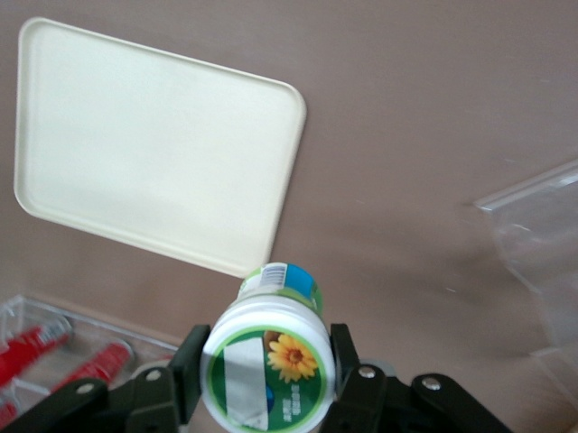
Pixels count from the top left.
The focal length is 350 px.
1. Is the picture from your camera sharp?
No, it's somewhat soft and blurry, though the main shapes are still clear.
2. At what distance from the camera does the spot located at (268, 362) appear (centimeters)?
13.1
3. Please tell me the depth of the spot at pixel (174, 276) as seen from the camera. Give it in centimeters.
51.8
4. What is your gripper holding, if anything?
A white and green plastic container
5. From the camera, how far is the spot at pixel (513, 97) (centimeters)?
40.6
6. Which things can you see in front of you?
I can see a cream-colored tray, a white container with a flower on its lid, red items in a clear bin, another clear plastic object and black gripper fingers.
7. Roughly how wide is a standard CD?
A standard CD is about 12 centimeters across.
